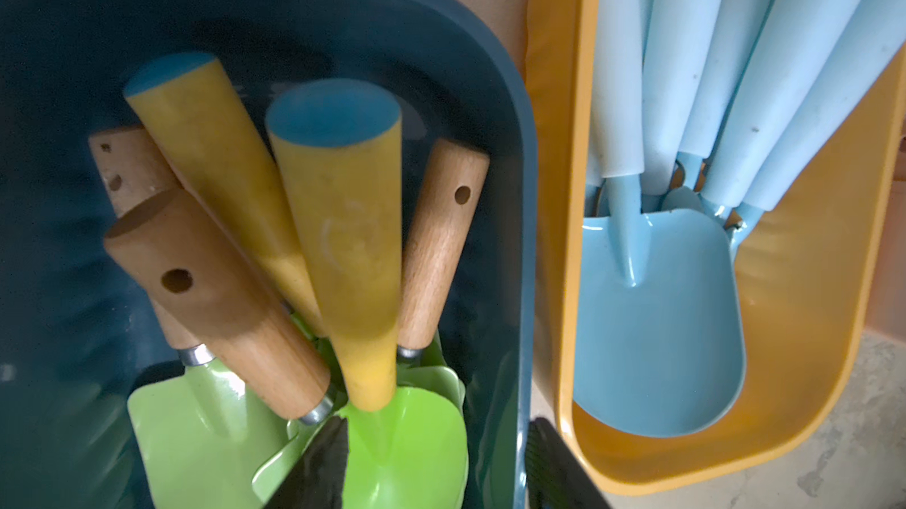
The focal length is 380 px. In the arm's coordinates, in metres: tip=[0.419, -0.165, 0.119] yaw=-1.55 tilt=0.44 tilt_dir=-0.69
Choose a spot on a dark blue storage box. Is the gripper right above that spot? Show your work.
Dark blue storage box: at (37, 325)
Going straight down, the gripper lands at: (401, 337)
Offset right in the picture ≈ -0.113 m
Offset up in the picture ≈ 0.017 m
Picture right, in the arm's axes = (cos(yaw), sin(yaw)) = (cos(-1.55), sin(-1.55)) = (0.021, -1.000)
Picture up, in the arm's axes = (-sin(yaw), cos(yaw)) = (1.000, 0.021)
Move = offset right * picture right + offset up * picture up = -0.113 * (0.021, -1.000) + 0.017 * (1.000, 0.021) = (0.015, 0.113) m
New position = tip + move = (0.419, -0.165) + (0.015, 0.113) = (0.434, -0.052) m
Length of the move = sqrt(0.015^2 + 0.113^2) = 0.114 m
Lined up (within 0.02 m)? 0.114 >= 0.02, so no
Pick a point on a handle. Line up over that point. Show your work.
Handle: at (166, 242)
Going straight down, the gripper lands at: (401, 337)
Offset right in the picture ≈ -0.063 m
Offset up in the picture ≈ 0.046 m
Picture right, in the arm's axes = (cos(yaw), sin(yaw)) = (cos(-1.55), sin(-1.55)) = (0.021, -1.000)
Picture up, in the arm's axes = (-sin(yaw), cos(yaw)) = (1.000, 0.021)
Move = offset right * picture right + offset up * picture up = -0.063 * (0.021, -1.000) + 0.046 * (1.000, 0.021) = (0.045, 0.064) m
New position = tip + move = (0.419, -0.165) + (0.045, 0.064) = (0.464, -0.101) m
Length of the move = sqrt(0.045^2 + 0.064^2) = 0.078 m
Lined up before moving (within 0.02 m)? 0.078 >= 0.02, so no
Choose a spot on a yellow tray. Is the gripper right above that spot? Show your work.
Yellow tray: at (805, 264)
Going straight down, the gripper lands at: (401, 337)
Offset right in the picture ≈ 0.210 m
Offset up in the picture ≈ 0.014 m
Picture right, in the arm's axes = (cos(yaw), sin(yaw)) = (cos(-1.55), sin(-1.55)) = (0.021, -1.000)
Picture up, in the arm's axes = (-sin(yaw), cos(yaw)) = (1.000, 0.021)
Move = offset right * picture right + offset up * picture up = 0.210 * (0.021, -1.000) + 0.014 * (1.000, 0.021) = (0.018, -0.210) m
New position = tip + move = (0.419, -0.165) + (0.018, -0.210) = (0.437, -0.375) m
Length of the move = sqrt(0.018^2 + (-0.210)^2) = 0.211 m
Lined up (within 0.02 m)? 0.211 >= 0.02, so no
